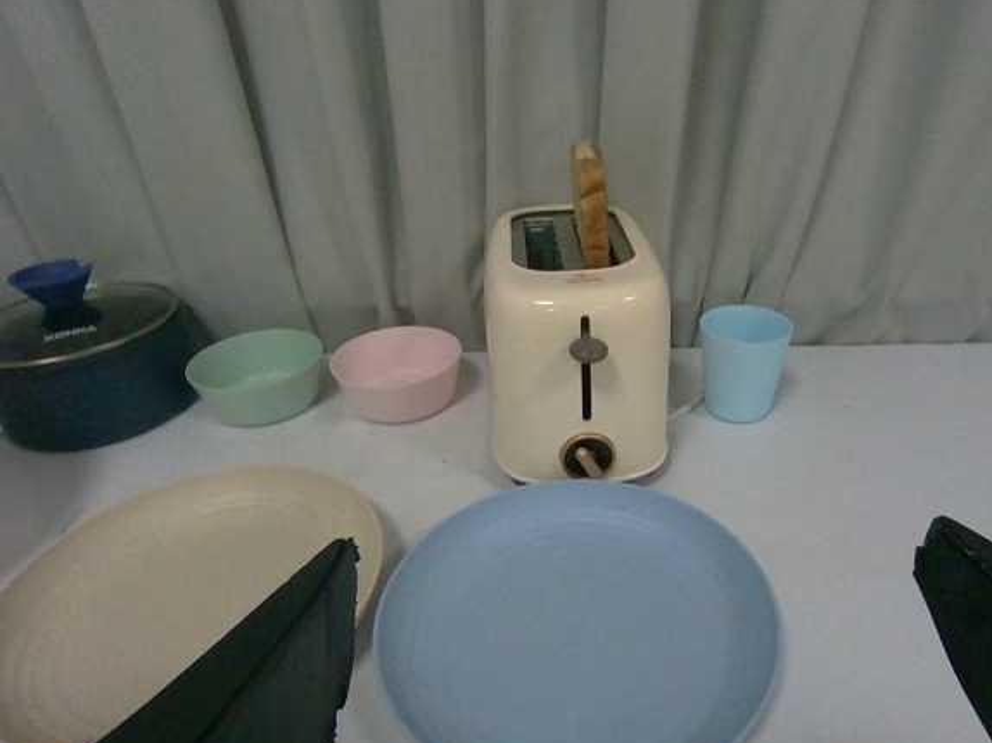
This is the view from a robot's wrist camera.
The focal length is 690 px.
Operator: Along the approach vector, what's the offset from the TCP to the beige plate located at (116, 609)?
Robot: 22.3 cm.
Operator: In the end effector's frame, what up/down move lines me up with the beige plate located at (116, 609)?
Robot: 26.3 cm down.
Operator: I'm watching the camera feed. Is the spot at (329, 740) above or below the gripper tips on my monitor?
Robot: Below.
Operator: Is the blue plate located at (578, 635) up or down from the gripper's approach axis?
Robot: Down.
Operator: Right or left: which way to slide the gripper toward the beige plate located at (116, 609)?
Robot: Left.
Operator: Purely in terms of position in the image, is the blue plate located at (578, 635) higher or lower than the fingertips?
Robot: Lower.
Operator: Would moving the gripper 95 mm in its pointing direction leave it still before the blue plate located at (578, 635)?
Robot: Yes.
